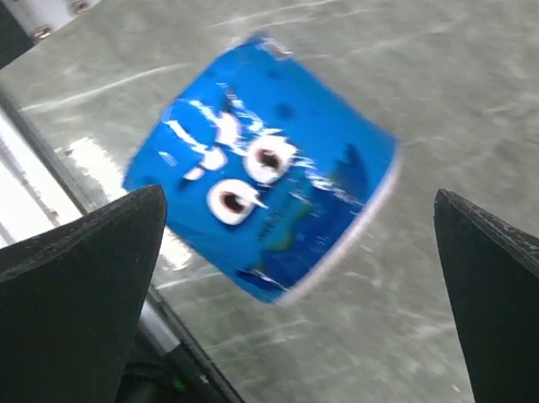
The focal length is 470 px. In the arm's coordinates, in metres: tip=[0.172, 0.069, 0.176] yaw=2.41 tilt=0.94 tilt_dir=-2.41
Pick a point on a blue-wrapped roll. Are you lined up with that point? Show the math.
Blue-wrapped roll: pixel (261, 197)
Going straight down, the gripper lands at: (285, 189)
Error right in the picture ≈ -0.010 m
Error up in the picture ≈ -0.004 m
Picture right, in the arm's axes = (cos(yaw), sin(yaw)) = (cos(2.41), sin(2.41)) = (-0.744, 0.668)
Picture up, in the arm's axes = (-sin(yaw), cos(yaw)) = (-0.668, -0.744)
Move = error right * picture right + error up * picture up = -0.010 * (-0.744, 0.668) + (-0.004) * (-0.668, -0.744) = (0.010, -0.004) m
Target = tip + move = (0.172, 0.069) + (0.010, -0.004) = (0.182, 0.065) m
Length of the move = sqrt(0.010^2 + (-0.004)^2) = 0.011 m
Lined up (within 0.02 m)? 0.011 < 0.02, so yes
